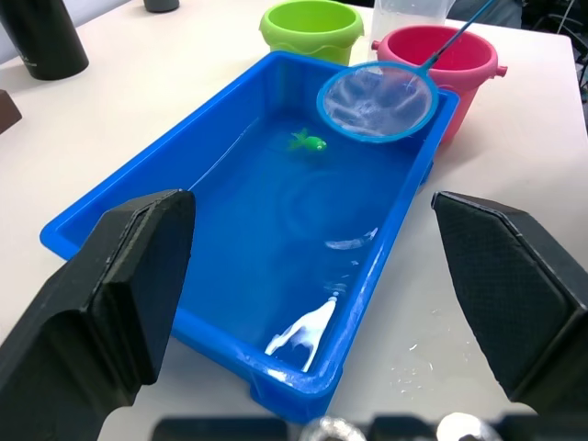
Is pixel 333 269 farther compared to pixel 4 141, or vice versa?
pixel 4 141

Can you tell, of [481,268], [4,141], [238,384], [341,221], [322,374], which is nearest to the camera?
[481,268]

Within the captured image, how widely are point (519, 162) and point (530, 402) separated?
36.5 centimetres

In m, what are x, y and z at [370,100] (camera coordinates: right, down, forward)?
(0.052, -0.081, 0.244)

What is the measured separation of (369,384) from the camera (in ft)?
0.698

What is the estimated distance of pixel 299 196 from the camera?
31.4cm

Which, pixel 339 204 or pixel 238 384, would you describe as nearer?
pixel 238 384

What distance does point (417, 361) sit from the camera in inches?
8.68

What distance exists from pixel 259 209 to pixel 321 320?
4.28 inches

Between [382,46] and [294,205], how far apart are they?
0.558 feet

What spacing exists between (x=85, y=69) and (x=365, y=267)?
539mm

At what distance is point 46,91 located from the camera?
0.485 metres

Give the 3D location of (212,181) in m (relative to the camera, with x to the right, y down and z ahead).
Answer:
(-0.073, -0.034, 0.326)

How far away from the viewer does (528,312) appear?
63mm

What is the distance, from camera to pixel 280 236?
0.282 meters

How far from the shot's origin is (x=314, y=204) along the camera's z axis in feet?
1.008

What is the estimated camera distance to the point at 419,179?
0.721 ft

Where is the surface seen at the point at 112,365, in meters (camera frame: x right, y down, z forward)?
(-0.031, 0.025, 0.060)

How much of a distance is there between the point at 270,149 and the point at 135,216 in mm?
301

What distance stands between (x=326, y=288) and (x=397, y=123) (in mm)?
120

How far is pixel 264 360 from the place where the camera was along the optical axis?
0.161 meters

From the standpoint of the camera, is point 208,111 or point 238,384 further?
point 208,111

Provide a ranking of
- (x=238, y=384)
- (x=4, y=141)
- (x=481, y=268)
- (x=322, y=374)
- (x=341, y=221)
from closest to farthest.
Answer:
1. (x=481, y=268)
2. (x=322, y=374)
3. (x=238, y=384)
4. (x=341, y=221)
5. (x=4, y=141)
